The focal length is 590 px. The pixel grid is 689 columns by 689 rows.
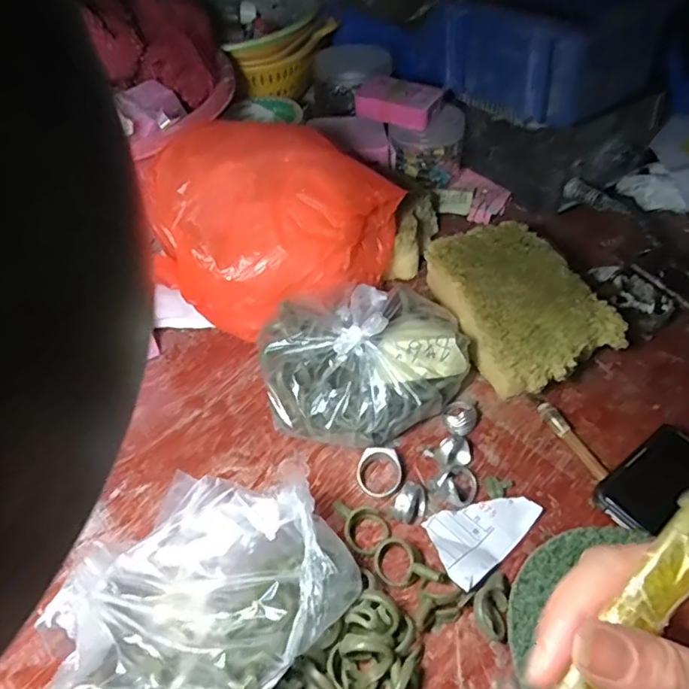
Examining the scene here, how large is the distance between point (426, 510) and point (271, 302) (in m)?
0.172

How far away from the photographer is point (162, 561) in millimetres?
271

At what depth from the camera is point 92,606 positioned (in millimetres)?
253

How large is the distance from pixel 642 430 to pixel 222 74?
1.451ft

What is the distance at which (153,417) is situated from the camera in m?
0.401

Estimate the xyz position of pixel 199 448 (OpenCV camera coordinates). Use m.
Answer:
(-0.094, 0.068, 0.381)

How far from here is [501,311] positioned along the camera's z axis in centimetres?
39.8

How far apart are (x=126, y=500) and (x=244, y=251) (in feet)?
0.564

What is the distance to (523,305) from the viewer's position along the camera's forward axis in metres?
0.403

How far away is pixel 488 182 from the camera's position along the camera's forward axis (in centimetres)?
56.3

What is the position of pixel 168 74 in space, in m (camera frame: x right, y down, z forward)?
(-0.146, -0.222, 0.484)

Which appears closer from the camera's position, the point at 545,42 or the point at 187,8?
the point at 545,42

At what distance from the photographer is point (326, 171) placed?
16.18 inches

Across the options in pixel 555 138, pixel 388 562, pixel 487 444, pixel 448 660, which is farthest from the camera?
pixel 555 138

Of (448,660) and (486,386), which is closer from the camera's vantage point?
(448,660)

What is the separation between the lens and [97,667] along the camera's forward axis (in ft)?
0.793

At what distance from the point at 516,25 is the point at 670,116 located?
18.6 centimetres

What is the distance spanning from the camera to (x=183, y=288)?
40.3 centimetres

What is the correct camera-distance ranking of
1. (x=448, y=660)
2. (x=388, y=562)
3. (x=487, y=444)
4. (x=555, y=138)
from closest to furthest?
(x=448, y=660) → (x=388, y=562) → (x=487, y=444) → (x=555, y=138)

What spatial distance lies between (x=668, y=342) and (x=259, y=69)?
46.1 centimetres

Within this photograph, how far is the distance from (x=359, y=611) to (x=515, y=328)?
0.208 m

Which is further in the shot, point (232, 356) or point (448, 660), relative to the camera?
point (232, 356)

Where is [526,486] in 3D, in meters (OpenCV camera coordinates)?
(0.110, 0.086, 0.354)
